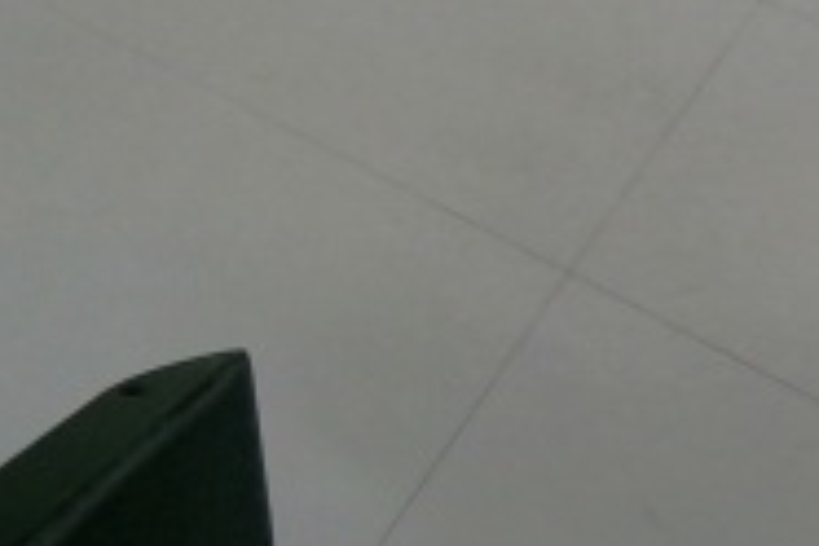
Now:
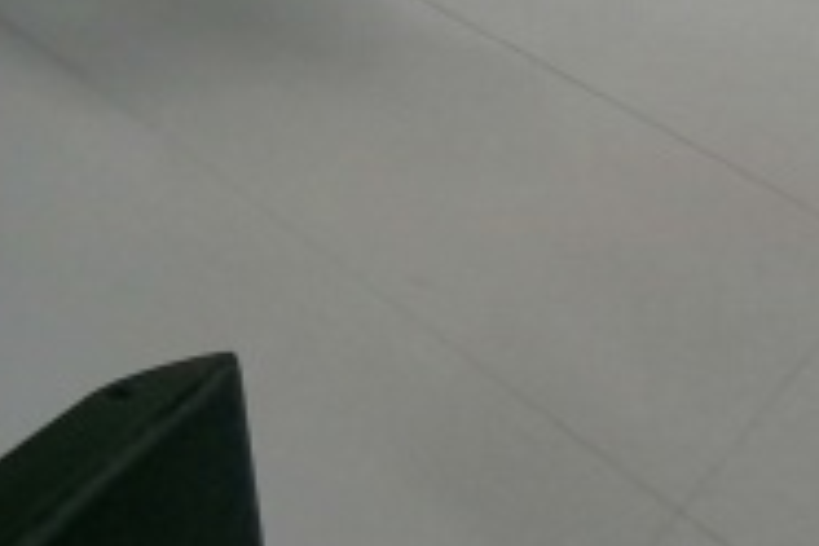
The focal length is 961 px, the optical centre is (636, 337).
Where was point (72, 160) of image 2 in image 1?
out of view
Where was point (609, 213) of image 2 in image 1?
out of view
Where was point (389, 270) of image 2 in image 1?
[231, 71]
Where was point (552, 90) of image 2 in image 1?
out of view
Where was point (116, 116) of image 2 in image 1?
out of view
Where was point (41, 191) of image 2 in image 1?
out of view
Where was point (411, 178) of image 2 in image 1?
out of view
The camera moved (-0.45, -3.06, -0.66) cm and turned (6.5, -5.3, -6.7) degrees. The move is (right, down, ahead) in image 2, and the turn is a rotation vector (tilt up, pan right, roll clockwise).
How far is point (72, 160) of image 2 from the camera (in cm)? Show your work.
Same point in image 1: out of view, so can't triangulate
Estimated depth ≈ 29.1 cm
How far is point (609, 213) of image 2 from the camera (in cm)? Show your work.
Same point in image 1: out of view, so can't triangulate
Estimated depth ≈ 26.8 cm
